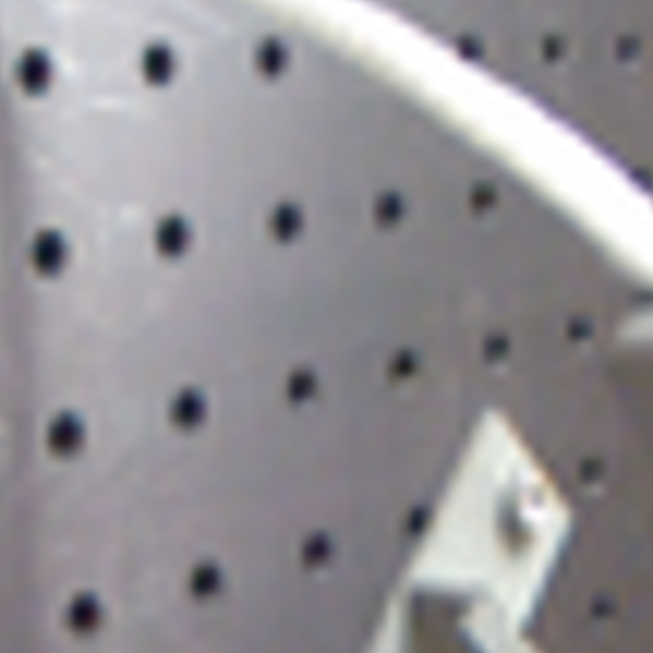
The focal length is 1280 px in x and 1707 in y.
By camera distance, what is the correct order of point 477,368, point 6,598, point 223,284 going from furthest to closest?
point 477,368, point 223,284, point 6,598

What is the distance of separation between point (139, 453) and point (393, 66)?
9.5 cm

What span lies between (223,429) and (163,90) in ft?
0.162

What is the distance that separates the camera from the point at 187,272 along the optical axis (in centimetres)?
23.9

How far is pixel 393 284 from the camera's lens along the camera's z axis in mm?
263

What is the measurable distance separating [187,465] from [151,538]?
0.041ft

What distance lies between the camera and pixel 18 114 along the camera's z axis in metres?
0.222

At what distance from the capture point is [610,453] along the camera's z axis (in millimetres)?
294

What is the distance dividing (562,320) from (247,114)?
0.085 metres

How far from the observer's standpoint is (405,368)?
281 millimetres

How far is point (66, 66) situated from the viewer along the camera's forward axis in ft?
0.744

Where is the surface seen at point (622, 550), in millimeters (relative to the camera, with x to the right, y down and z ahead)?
(70, 40, 295)

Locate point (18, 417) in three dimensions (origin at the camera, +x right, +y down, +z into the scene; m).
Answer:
(-0.054, 0.012, 0.220)

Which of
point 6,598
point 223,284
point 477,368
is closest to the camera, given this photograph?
point 6,598

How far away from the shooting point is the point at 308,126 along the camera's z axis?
0.253 metres

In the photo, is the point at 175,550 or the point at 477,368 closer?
the point at 175,550

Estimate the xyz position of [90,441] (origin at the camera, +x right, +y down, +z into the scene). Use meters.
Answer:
(-0.043, 0.015, 0.227)

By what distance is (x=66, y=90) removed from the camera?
227 millimetres

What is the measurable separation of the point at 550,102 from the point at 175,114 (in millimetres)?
94

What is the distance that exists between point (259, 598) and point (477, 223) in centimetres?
7.9

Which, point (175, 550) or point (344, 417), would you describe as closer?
point (175, 550)

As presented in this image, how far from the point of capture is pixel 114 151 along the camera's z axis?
9.11 inches
